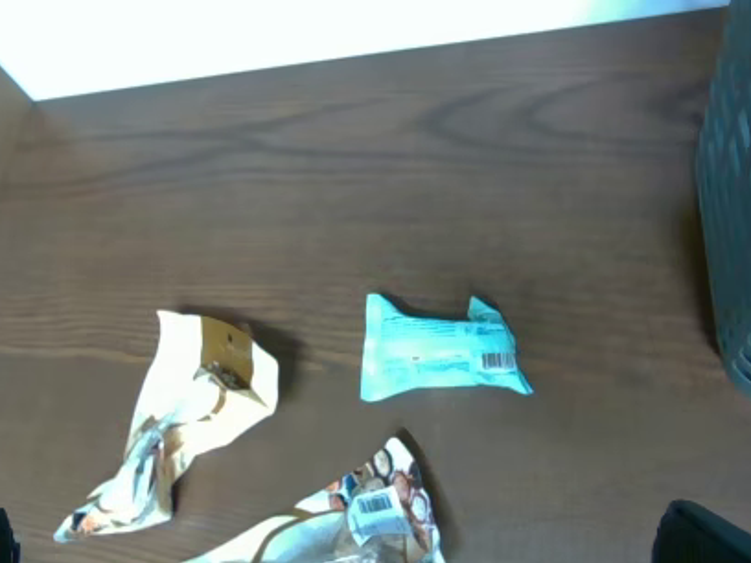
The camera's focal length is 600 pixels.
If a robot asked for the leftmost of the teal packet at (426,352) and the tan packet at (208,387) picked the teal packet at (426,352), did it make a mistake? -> yes
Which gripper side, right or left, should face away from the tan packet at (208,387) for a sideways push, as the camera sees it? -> right
